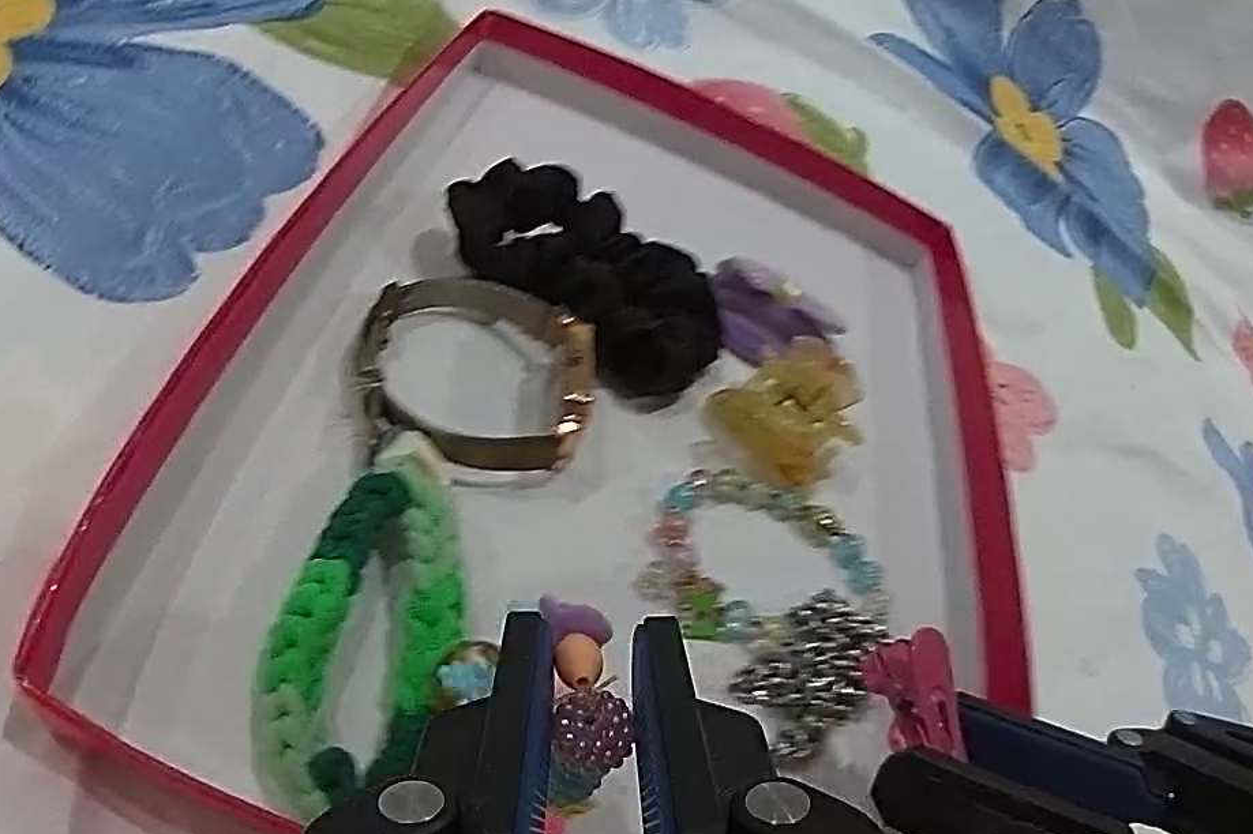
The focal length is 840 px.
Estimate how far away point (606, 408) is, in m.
0.23
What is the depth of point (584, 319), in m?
0.23
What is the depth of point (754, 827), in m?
0.07
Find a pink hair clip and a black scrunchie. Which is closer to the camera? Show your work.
Pink hair clip: at (911, 672), depth ≈ 16.3 cm
Black scrunchie: at (645, 296), depth ≈ 24.9 cm
Comparison: 16.3 < 24.9
Closer to the camera: pink hair clip
